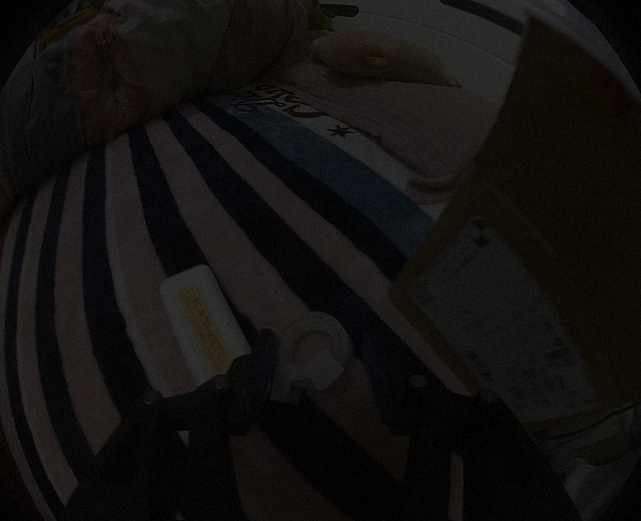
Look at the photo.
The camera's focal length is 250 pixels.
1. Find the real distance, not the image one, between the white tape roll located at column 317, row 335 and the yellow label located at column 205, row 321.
2.4 inches
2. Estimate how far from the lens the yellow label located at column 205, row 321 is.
4.6 inches
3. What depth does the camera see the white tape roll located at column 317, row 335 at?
5.2 inches
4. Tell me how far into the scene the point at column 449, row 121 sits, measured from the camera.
9.0 inches
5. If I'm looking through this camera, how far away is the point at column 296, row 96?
14.3 inches
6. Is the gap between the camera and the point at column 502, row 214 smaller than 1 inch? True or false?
false
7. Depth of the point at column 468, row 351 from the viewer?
4.7 inches
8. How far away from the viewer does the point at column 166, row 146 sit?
9.3 inches
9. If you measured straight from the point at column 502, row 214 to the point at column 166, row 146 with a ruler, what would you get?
13.4 inches
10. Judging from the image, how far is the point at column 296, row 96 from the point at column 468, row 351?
18.1 inches
